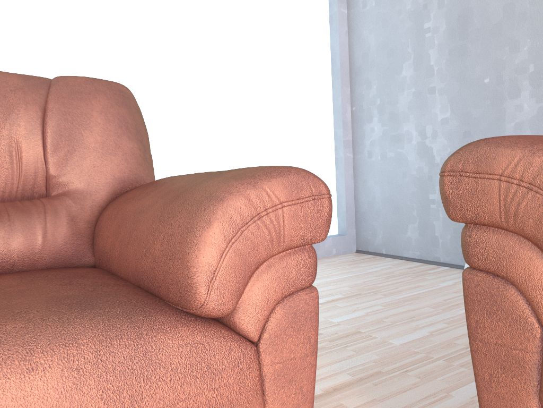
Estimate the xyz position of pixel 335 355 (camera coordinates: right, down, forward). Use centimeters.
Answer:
(22, 50, 157)

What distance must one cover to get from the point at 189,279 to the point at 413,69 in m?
2.70

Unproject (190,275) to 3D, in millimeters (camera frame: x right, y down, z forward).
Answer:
(-116, 103, 675)

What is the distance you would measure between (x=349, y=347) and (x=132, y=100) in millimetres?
1082

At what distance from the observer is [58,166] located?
1149 mm

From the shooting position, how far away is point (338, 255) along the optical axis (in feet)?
11.3

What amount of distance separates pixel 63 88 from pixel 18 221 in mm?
426

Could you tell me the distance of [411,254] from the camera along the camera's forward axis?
311 cm

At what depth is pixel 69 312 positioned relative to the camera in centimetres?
67

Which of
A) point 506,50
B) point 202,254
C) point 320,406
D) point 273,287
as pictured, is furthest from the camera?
point 506,50

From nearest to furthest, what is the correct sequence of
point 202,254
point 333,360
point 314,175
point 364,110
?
point 202,254, point 314,175, point 333,360, point 364,110

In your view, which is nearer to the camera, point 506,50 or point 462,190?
point 462,190

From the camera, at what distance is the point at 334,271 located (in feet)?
9.49

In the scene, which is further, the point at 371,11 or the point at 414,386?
the point at 371,11

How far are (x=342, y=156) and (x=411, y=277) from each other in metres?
1.16

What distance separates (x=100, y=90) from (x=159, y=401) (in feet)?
3.13

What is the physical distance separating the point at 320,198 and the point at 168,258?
26 centimetres

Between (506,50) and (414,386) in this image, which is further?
(506,50)

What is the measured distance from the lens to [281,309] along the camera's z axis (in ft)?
2.49

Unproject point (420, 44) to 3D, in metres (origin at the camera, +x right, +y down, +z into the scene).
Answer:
(0.93, -0.99, 2.93)

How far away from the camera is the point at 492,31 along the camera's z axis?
2.53 m

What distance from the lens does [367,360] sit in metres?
1.51

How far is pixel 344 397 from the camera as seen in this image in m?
1.27
